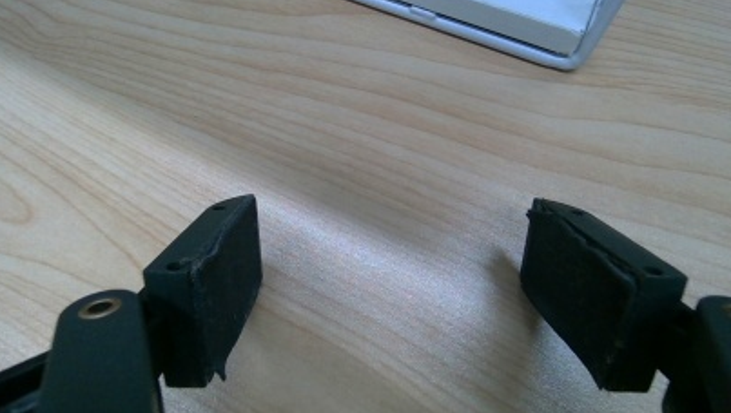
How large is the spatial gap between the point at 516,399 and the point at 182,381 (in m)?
0.072

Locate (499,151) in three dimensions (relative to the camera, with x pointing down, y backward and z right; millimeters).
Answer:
(-17, -125, 42)

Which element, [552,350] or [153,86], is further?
[153,86]

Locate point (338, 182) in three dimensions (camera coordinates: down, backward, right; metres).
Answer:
(-0.007, -0.119, -0.008)

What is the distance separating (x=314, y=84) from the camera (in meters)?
0.137

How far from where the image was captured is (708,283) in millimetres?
105

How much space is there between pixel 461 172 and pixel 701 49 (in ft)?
0.367

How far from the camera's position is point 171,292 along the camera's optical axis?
2.39 inches

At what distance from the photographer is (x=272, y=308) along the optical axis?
10.0 centimetres

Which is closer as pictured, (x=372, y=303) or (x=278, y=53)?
(x=372, y=303)

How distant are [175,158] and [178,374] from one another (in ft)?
0.250

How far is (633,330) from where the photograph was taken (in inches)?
2.47

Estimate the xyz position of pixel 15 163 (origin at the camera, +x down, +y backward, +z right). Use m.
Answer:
(-0.013, -0.119, -0.108)

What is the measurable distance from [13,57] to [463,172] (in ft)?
0.543

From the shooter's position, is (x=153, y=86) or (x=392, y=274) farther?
(x=153, y=86)

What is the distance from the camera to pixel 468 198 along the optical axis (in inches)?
4.59

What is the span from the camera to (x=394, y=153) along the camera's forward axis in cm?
12.4

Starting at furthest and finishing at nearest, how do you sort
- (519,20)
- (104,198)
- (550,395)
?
(519,20) > (104,198) > (550,395)

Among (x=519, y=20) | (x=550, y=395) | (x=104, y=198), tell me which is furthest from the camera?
(x=519, y=20)

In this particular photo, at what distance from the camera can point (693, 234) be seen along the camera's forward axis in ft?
0.368

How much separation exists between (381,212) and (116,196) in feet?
0.255

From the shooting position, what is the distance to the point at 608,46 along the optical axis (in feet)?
0.490

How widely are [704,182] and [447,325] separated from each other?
94mm
